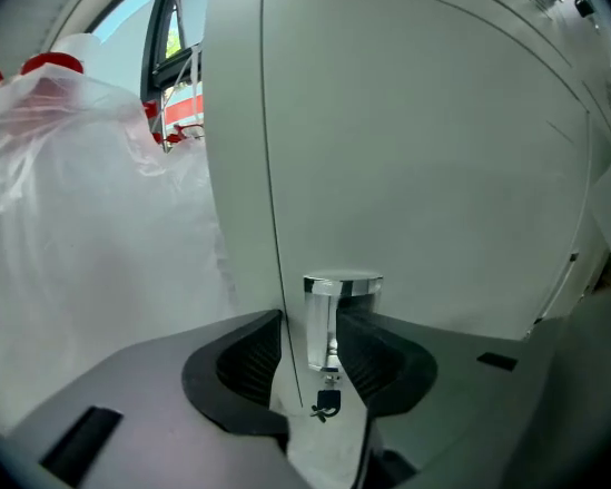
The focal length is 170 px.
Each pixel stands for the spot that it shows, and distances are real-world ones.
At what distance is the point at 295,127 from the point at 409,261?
88 mm

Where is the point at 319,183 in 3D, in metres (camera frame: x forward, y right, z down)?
(0.073, 0.007, -0.028)

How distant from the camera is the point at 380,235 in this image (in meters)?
0.079

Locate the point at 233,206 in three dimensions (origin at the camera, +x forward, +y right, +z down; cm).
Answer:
(8.1, -3.7, -1.9)

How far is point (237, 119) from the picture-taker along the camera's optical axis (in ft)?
0.214

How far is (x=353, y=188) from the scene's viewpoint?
7.2cm

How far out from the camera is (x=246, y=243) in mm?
88

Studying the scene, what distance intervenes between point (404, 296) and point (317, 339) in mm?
60

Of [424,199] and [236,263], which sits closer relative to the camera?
[424,199]

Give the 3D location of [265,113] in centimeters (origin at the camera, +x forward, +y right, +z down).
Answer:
(6.3, -1.9, -6.0)

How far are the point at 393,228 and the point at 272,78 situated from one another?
9.3cm

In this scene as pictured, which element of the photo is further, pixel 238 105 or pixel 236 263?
pixel 236 263

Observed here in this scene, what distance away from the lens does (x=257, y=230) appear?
85mm

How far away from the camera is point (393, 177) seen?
6.8cm

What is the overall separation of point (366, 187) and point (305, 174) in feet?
0.094

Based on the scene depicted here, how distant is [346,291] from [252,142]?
91mm

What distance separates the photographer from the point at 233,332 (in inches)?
2.67

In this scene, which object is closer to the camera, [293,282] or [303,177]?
[303,177]

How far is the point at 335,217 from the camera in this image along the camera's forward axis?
78mm

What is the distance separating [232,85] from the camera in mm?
58

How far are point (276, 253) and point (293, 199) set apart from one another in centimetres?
3.0
